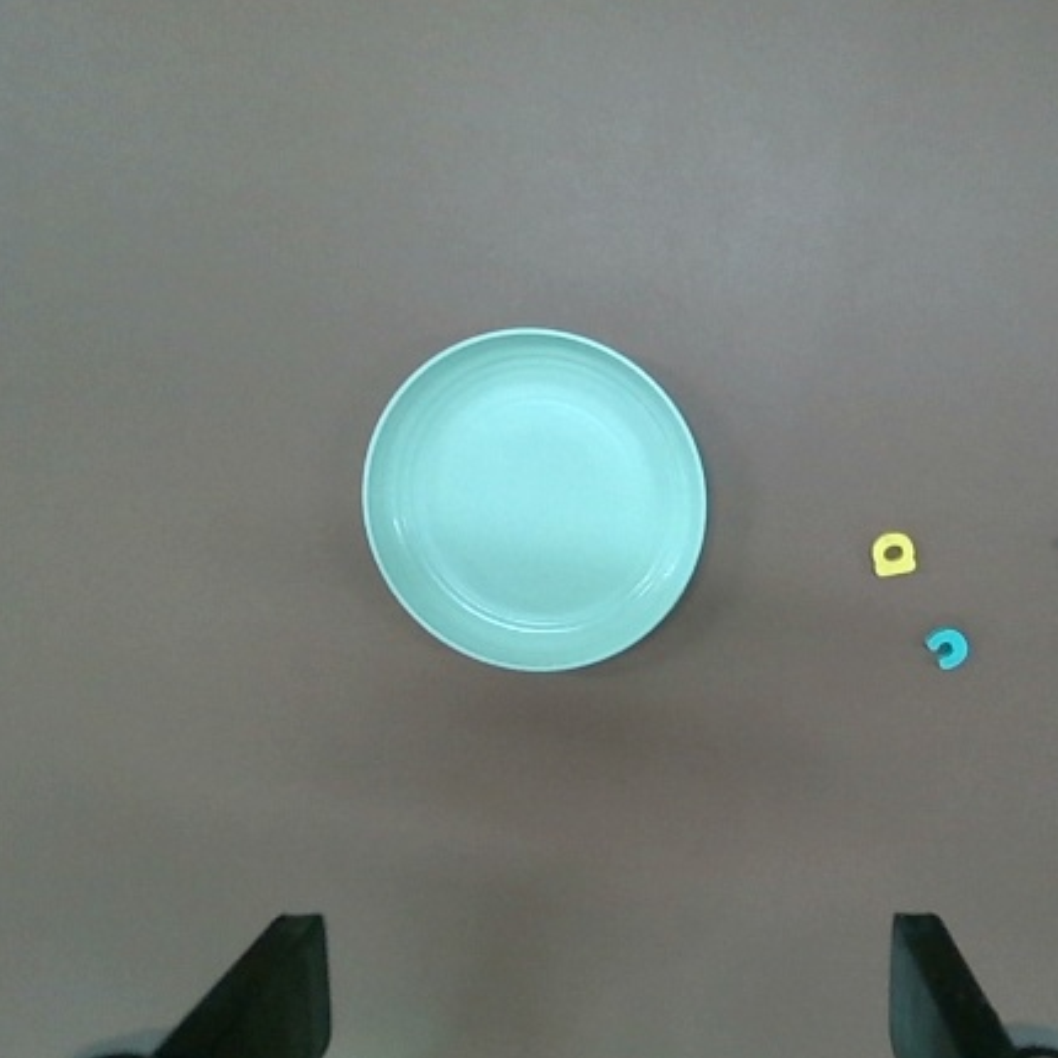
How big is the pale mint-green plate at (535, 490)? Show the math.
Actual size ≈ 19.7 cm
Opposite edges: (362, 500), (704, 500)
Size in the image = 704 - 362 = 342 px
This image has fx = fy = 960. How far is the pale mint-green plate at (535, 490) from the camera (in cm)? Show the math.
Depth = focal length · actual size / size in the image = 960 · 19.7 / 342 = 55.3 cm
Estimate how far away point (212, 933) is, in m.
0.645
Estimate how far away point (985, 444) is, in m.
0.559
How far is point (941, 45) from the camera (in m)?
0.511
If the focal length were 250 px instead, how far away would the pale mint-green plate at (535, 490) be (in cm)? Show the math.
Depth = focal length · actual size / size in the image = 250 · 19.7 / 342 = 14.4 cm
